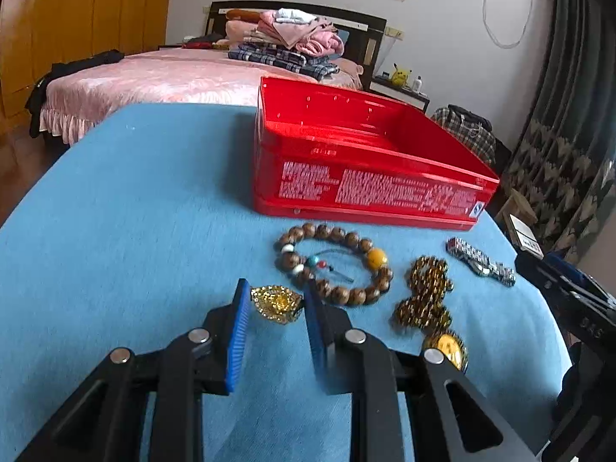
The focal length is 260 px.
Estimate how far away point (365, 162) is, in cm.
17.2
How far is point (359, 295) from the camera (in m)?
0.145
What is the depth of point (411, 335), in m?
0.135
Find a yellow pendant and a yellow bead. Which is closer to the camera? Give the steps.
Yellow pendant: pixel (276, 303), depth ≈ 12.7 cm
Yellow bead: pixel (376, 257), depth ≈ 17.2 cm
Depths: 12.7 < 17.2
Closer: yellow pendant
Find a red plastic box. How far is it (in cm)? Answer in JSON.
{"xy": [335, 153], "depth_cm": 16.6}
